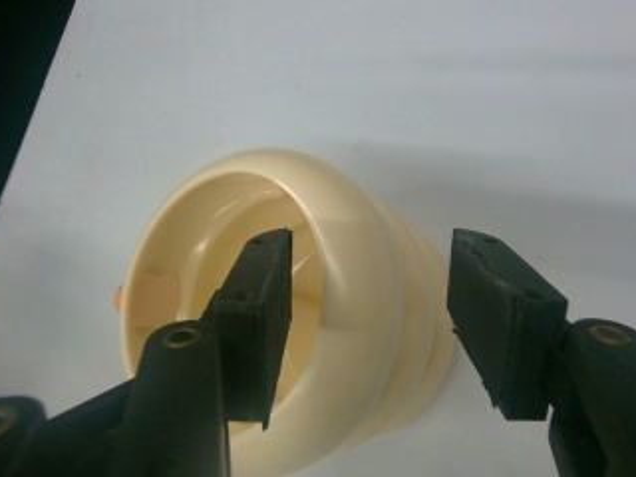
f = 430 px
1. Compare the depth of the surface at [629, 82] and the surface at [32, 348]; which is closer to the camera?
The surface at [629, 82].
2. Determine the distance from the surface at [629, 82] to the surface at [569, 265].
About 8.0 cm.
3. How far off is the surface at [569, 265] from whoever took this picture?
About 16.9 cm.
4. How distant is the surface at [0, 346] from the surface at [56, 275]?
About 8.7 cm.
